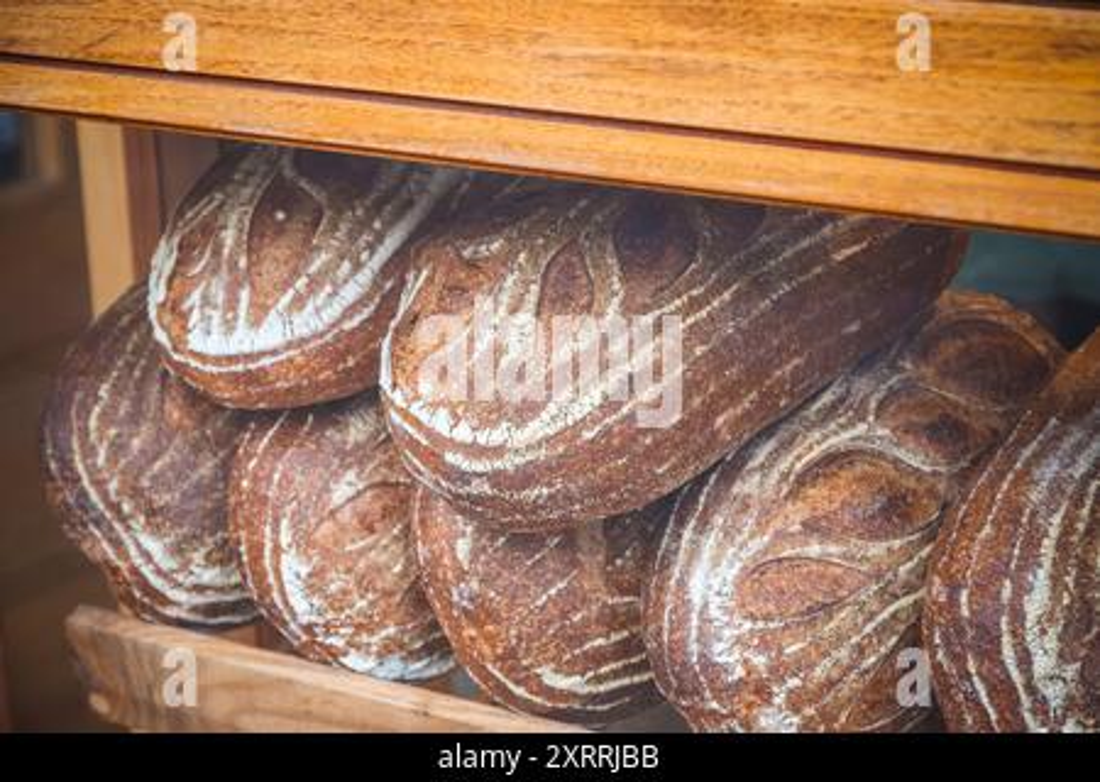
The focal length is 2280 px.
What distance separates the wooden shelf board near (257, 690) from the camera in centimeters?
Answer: The wooden shelf board near (257, 690) is at a depth of 106.3 centimetres.
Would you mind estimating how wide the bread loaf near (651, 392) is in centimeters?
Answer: The real width of the bread loaf near (651, 392) is roughly 12.6 centimetres.
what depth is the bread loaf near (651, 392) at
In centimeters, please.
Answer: The distance between the lens and the bread loaf near (651, 392) is 91.0 centimetres.
